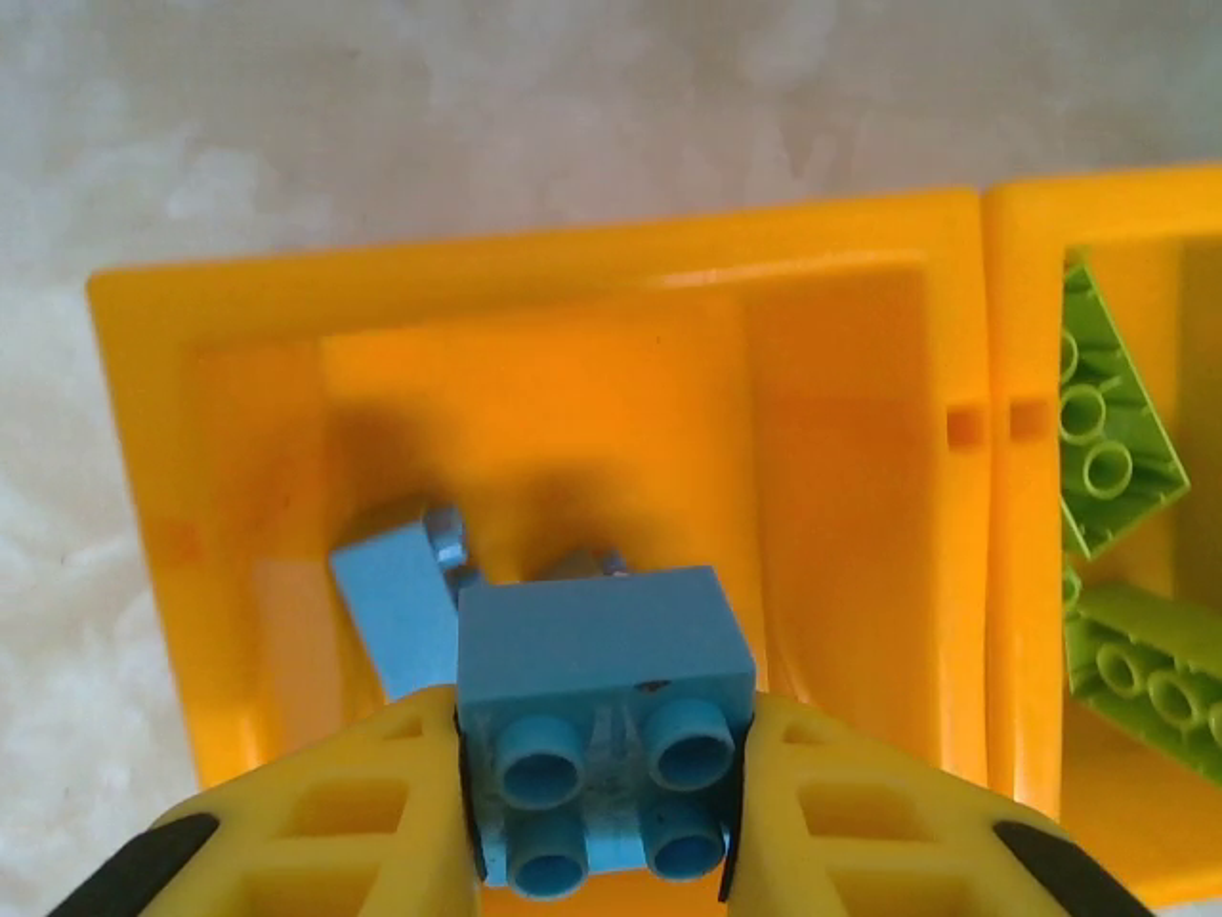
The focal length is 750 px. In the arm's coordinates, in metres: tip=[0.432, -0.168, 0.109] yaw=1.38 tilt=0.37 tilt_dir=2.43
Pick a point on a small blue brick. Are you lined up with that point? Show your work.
Small blue brick: pixel (396, 577)
Where the gripper would land: (604, 739)
Error right in the image: about -0.029 m
Error up in the image: about 0.005 m
Image right, in the arm's axes = (cos(yaw), sin(yaw)) = (cos(1.38), sin(1.38)) = (0.190, 0.982)
Image up, in the arm's axes = (-sin(yaw), cos(yaw)) = (-0.982, 0.190)
Move = error right * image right + error up * image up = -0.029 * (0.190, 0.982) + 0.005 * (-0.982, 0.190) = (-0.010, -0.028) m
Goal = tip + move = (0.432, -0.168) + (-0.010, -0.028) = (0.422, -0.196) m
Length of the move = sqrt((-0.010)^2 + (-0.028)^2) = 0.030 m
Lined up (within 0.02 m)? 0.030 >= 0.02, so no
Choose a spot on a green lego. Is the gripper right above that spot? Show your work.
Green lego: pixel (1121, 472)
Where the gripper would land: (604, 739)
Error right in the image: about 0.138 m
Error up in the image: about 0.022 m
Image right, in the arm's axes = (cos(yaw), sin(yaw)) = (cos(1.38), sin(1.38)) = (0.190, 0.982)
Image up, in the arm's axes = (-sin(yaw), cos(yaw)) = (-0.982, 0.190)
Move = error right * image right + error up * image up = 0.138 * (0.190, 0.982) + 0.022 * (-0.982, 0.190) = (0.005, 0.140) m
Goal = tip + move = (0.432, -0.168) + (0.005, 0.140) = (0.437, -0.028) m
Length of the move = sqrt(0.005^2 + 0.140^2) = 0.140 m
Lined up (within 0.02 m)? 0.140 >= 0.02, so no
